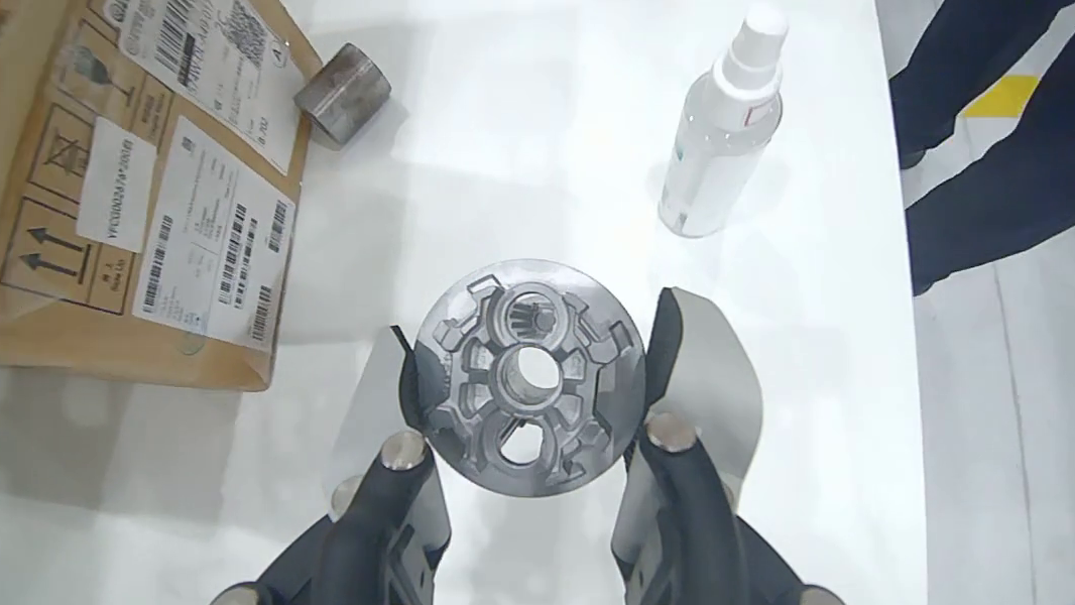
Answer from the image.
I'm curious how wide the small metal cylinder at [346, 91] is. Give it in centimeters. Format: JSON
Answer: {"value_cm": 5.3}
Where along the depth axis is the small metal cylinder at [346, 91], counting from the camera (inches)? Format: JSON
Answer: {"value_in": 11.3}
